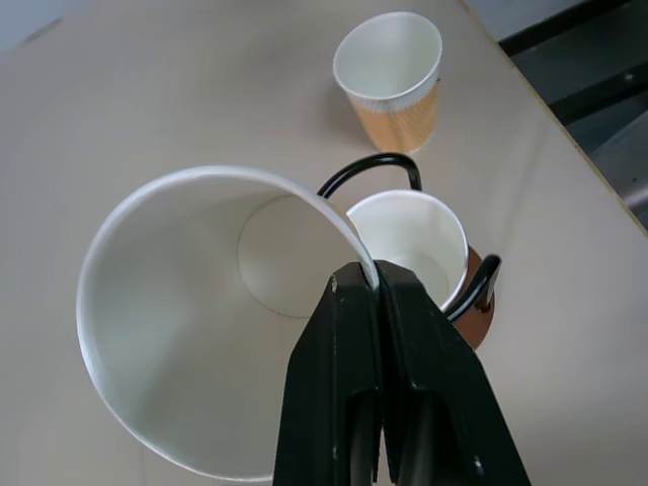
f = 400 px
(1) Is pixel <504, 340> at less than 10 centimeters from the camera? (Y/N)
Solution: N
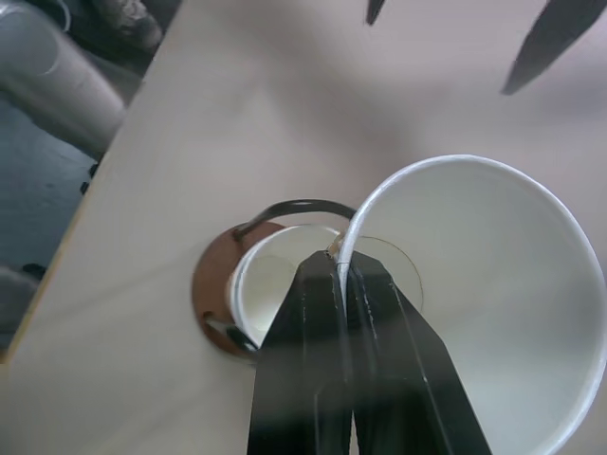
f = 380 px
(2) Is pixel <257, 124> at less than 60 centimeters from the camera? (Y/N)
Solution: Y
